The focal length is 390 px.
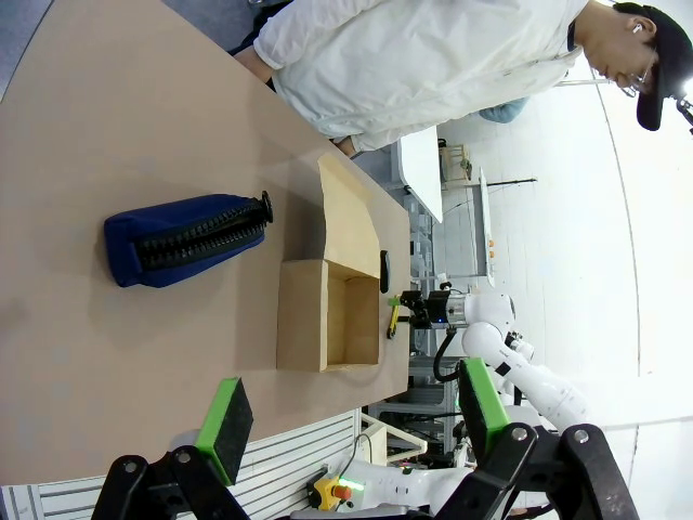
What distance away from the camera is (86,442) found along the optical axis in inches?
12.32

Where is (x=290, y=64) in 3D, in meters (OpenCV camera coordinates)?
(-0.113, -0.399, 0.702)

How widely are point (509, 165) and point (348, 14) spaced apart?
4.296 metres

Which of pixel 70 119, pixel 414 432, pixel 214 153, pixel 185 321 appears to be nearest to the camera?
pixel 70 119

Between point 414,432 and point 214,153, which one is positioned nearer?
point 214,153

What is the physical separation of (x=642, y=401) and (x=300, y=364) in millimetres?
4404

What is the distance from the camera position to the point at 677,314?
10.482 feet

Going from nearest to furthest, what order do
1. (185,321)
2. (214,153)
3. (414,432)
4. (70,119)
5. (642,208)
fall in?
(70,119) < (185,321) < (214,153) < (414,432) < (642,208)

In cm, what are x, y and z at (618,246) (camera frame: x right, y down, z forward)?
(301.1, -21.9, 363.2)

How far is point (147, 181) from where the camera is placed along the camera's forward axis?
418mm

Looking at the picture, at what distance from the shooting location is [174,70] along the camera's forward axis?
446 mm

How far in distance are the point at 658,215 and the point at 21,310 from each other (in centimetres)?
500.2

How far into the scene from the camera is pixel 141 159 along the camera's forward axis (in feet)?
1.339

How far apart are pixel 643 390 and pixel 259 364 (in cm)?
444.8

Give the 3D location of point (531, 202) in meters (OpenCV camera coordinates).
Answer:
(2.127, -0.743, 4.169)

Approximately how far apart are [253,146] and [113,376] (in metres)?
0.407

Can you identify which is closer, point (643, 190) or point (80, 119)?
point (80, 119)

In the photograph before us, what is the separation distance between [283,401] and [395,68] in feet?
2.054

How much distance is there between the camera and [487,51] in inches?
23.50

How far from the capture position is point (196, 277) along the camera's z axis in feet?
1.598

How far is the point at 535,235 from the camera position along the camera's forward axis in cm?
409.4

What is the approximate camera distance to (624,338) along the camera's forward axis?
11.345 feet

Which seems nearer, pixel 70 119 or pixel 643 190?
pixel 70 119
